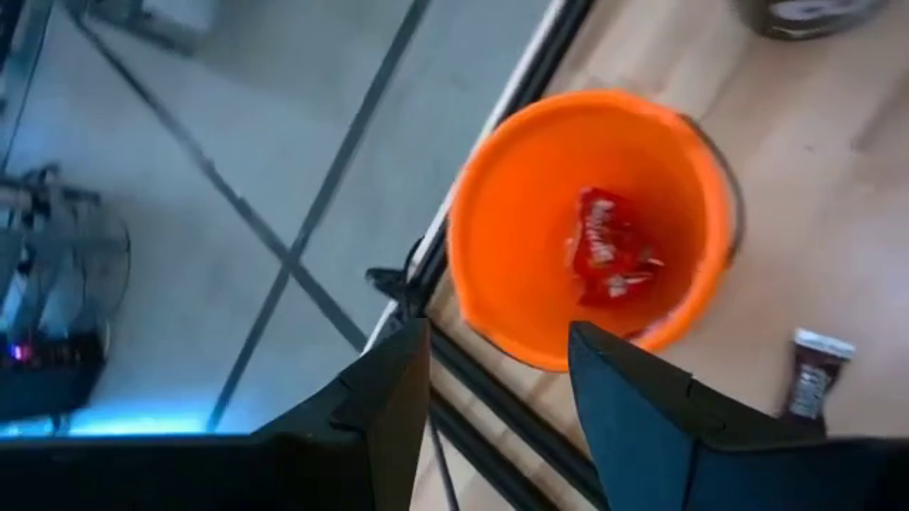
Prompt: Figure out the distance from the fingertips to the red candy located at (611, 249). (in centimetres) Reply in plain English.
Response: The distance from the fingertips to the red candy located at (611, 249) is 26.5 cm.

Prompt: Which way to the orange bucket located at (590, 227) from the tool tip, left or right? Reply in plain English.
Response: The side of the gripper that the orange bucket located at (590, 227) is on is the right.

